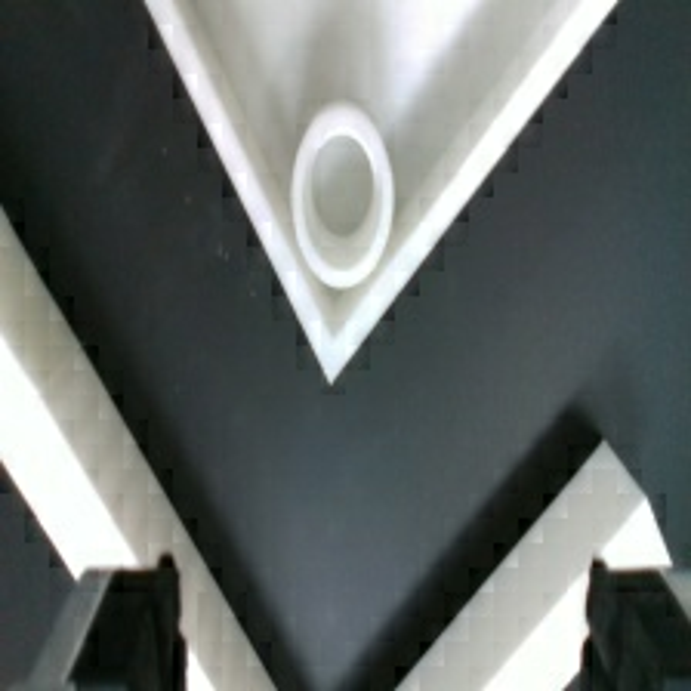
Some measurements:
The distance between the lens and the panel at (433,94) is 17.5 centimetres.
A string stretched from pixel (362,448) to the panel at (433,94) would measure 8.2 centimetres.
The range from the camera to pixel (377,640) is 21.4 centimetres.
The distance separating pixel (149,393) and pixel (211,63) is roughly 7.8 centimetres.
